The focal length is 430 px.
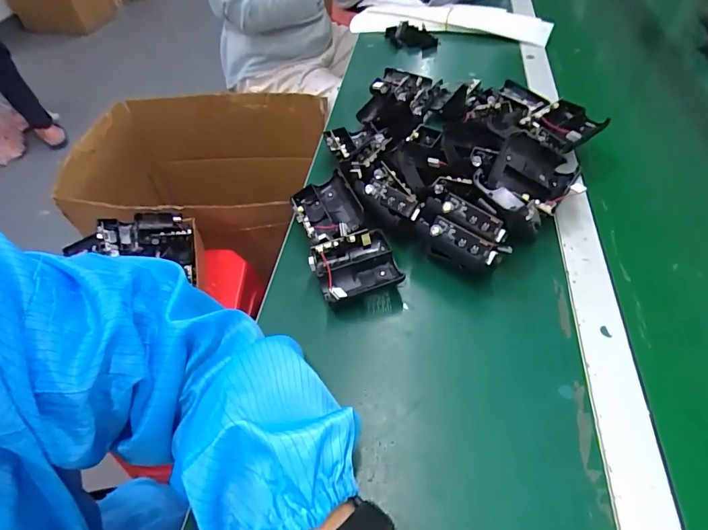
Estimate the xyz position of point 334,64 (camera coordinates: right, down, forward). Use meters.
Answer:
(-0.051, -0.536, 1.154)

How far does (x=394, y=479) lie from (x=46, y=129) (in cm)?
239.8

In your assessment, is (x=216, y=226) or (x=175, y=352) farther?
(x=216, y=226)

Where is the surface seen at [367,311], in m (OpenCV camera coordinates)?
(0.013, 0.046, 0.420)

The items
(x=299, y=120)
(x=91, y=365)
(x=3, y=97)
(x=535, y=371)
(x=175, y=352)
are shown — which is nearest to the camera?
(x=91, y=365)

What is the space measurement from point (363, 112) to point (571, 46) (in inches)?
15.81

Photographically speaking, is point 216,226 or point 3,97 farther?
point 3,97

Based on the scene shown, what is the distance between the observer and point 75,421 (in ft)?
0.77

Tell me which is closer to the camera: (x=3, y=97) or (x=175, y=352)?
(x=175, y=352)

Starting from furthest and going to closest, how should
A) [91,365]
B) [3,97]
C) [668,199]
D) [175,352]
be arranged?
[3,97], [668,199], [175,352], [91,365]

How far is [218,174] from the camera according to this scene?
4.441 ft

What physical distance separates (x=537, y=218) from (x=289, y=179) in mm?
943

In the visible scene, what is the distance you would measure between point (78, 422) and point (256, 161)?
1.10m

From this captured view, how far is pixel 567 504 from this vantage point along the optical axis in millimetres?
307

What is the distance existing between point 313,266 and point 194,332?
0.521 feet

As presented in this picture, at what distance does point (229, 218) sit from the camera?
33.20 inches

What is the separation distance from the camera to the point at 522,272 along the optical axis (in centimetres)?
43.9

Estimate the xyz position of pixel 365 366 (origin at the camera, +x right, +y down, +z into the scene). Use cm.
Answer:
(1.0, 9.0, 38.1)

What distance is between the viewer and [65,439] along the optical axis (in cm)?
23.8

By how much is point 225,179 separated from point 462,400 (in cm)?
119.3

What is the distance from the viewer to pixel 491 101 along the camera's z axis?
0.58m

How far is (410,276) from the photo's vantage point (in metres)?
0.44

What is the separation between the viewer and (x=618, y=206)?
2.010 feet
